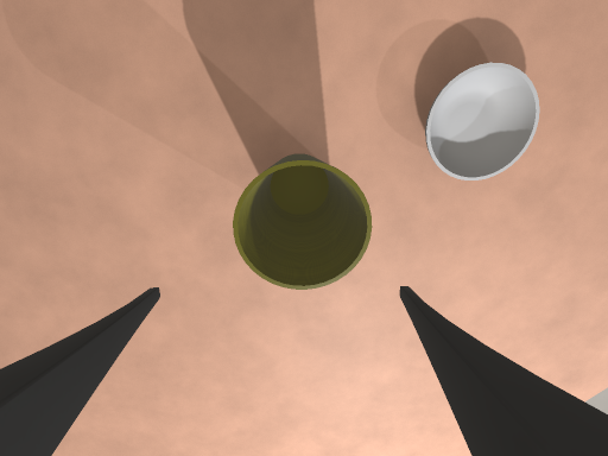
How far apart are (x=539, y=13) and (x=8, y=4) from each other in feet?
1.379

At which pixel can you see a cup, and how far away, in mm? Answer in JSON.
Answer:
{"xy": [302, 223], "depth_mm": 296}

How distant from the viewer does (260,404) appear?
41.1 centimetres

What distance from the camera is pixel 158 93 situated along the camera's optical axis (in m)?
0.273

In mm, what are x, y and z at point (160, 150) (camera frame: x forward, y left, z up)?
(290, 130, 71)

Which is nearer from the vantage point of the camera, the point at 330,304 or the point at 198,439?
the point at 330,304

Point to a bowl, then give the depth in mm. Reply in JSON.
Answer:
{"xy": [482, 121], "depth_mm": 286}

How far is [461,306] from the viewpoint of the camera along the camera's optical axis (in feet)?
1.197

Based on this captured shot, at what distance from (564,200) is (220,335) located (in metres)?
0.393

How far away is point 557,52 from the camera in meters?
0.271

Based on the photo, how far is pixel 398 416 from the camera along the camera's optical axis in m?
0.427

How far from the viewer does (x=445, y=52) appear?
0.881 ft

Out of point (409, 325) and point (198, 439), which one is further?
point (198, 439)

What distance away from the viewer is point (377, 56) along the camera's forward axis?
268mm

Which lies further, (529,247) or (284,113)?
(529,247)

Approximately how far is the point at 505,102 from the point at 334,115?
0.148 metres

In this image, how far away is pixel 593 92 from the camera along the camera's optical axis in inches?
11.17

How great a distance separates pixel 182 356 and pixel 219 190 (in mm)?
212

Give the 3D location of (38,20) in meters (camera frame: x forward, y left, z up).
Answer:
(0.251, 0.209, 0.163)
